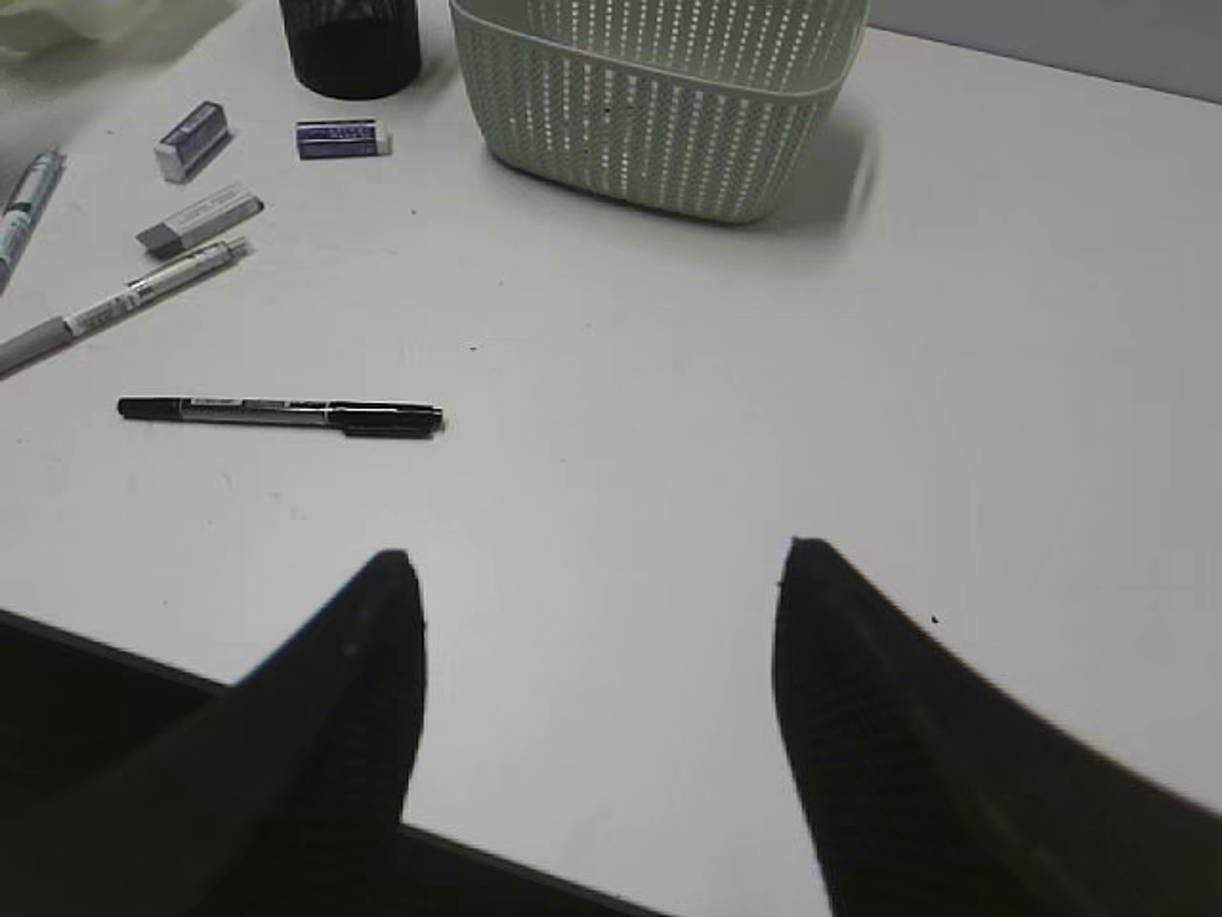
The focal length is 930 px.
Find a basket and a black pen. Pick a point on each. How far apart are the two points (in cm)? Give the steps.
Basket: pixel (648, 96), depth ≈ 45.0 cm
Black pen: pixel (279, 411), depth ≈ 40.7 cm
Difference in the image plane ≈ 22.1 cm
Depth difference = 45.0 - 40.7 = 4.3 cm
Total distance = √(difference in the image plane² + depth difference²) = √(22.1² + 4.3²) = 22.5 cm
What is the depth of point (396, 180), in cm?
51.3
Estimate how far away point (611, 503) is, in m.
0.396
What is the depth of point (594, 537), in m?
0.385
